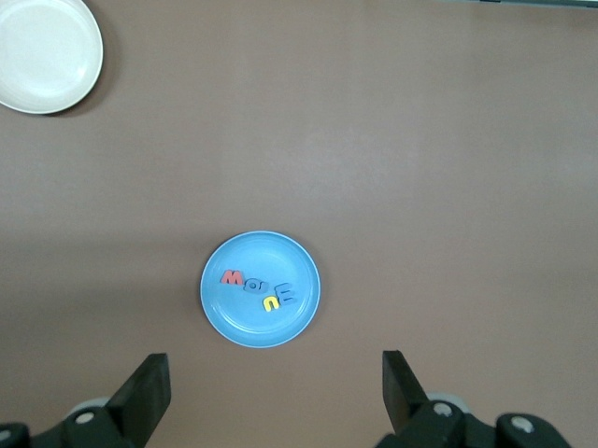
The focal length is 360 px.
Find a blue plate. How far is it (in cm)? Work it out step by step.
Location: (260, 279)
Opposite edges: (200, 289), (320, 289)
Span in the image = 320 - 200 = 120 px
Physical span ≈ 19.6 cm
Depth = focal length × physical span / span in the image = 360 × 19.6 / 120 = 58.8 cm
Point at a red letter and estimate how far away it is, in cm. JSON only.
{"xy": [231, 277], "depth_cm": 60.3}
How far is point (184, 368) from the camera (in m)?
0.617
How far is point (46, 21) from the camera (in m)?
0.545
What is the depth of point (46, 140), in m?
0.568
